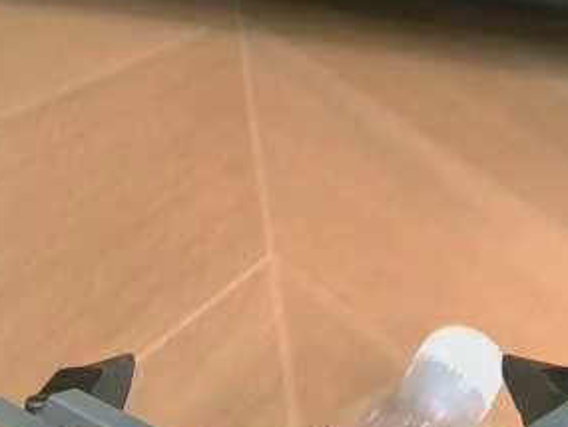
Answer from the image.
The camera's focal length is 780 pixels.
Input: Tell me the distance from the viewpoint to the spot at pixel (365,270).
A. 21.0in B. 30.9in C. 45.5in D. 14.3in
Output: D
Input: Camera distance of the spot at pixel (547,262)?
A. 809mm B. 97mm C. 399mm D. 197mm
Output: C
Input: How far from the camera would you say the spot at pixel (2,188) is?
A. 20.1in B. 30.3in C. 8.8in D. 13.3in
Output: D
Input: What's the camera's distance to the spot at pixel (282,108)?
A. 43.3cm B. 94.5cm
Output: A
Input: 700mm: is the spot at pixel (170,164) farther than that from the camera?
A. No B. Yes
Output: A
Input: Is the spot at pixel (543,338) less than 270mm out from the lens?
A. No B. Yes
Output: A
